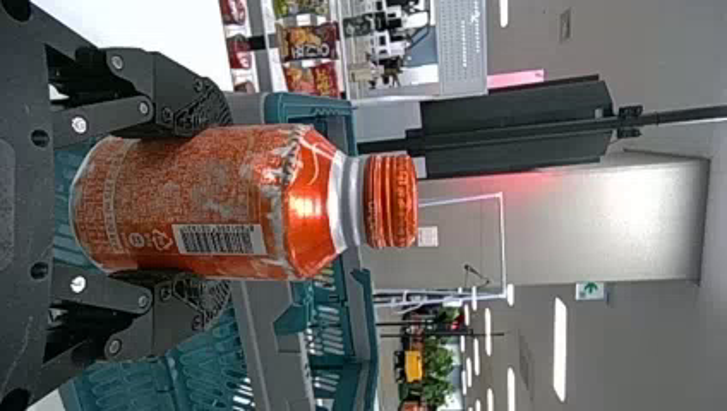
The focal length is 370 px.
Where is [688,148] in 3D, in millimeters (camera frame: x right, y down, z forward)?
(1908, -329, 2160)

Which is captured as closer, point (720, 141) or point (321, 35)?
point (321, 35)

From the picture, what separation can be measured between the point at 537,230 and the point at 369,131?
1171 millimetres

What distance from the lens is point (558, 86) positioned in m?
1.447

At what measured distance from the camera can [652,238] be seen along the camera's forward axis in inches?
83.91

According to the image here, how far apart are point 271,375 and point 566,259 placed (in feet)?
7.682

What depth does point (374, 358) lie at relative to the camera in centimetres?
61.9

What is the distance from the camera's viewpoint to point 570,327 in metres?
3.767

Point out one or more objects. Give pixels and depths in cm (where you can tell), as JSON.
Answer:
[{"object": "orange bottle", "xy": [206, 202]}, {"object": "basket", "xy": [266, 341], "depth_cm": 28.8}]

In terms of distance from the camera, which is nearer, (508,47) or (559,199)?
(559,199)

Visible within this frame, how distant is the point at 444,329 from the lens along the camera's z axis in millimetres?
5572

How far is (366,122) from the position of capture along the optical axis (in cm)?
220.7

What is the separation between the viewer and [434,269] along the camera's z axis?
2347 millimetres

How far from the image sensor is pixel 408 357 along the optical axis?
18.543ft

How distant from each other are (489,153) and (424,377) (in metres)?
5.147

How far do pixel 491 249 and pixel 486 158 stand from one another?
0.929 m

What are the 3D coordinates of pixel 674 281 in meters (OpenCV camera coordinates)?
(1.959, 0.490, 2.314)

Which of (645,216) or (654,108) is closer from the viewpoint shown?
(645,216)
